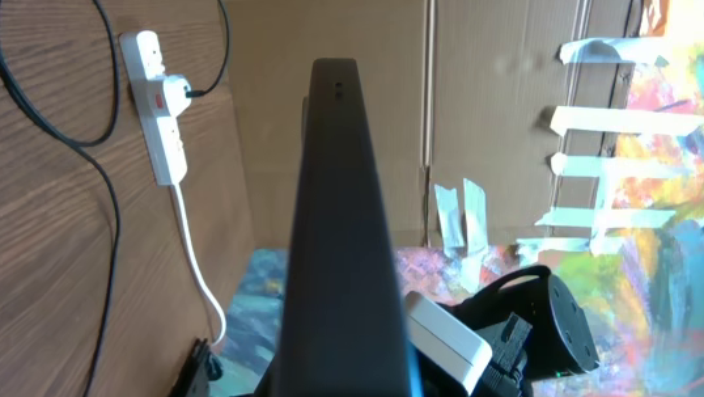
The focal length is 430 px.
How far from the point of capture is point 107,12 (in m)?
0.492

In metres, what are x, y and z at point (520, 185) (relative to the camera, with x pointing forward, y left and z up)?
(1.019, -0.398, 0.031)

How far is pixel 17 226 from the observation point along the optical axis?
355mm

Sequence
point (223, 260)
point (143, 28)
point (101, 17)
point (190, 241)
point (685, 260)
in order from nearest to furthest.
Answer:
point (101, 17) → point (143, 28) → point (190, 241) → point (223, 260) → point (685, 260)

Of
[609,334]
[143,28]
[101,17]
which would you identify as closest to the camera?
[101,17]

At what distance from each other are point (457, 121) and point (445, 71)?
0.114 m

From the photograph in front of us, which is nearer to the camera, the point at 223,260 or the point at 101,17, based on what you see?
the point at 101,17

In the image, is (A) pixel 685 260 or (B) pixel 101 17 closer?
(B) pixel 101 17

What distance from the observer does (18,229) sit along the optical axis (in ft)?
1.170

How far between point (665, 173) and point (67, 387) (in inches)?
47.51

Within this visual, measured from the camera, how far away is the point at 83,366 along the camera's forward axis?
0.432 metres

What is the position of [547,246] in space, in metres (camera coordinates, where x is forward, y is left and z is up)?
(1.093, -0.495, -0.123)

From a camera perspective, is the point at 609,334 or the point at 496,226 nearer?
the point at 496,226

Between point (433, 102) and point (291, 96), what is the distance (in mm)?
315

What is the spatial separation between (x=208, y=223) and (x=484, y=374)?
69.1 cm

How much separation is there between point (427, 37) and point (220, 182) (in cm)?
52.0

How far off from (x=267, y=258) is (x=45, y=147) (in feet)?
2.547

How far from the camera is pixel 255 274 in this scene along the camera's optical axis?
45.22 inches

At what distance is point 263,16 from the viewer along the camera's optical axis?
0.879 metres

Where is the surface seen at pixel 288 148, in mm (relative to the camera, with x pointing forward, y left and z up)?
(996, 150, 117)

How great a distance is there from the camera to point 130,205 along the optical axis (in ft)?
1.742

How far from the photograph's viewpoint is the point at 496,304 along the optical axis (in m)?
0.261

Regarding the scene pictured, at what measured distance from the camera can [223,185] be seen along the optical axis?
34.20 inches
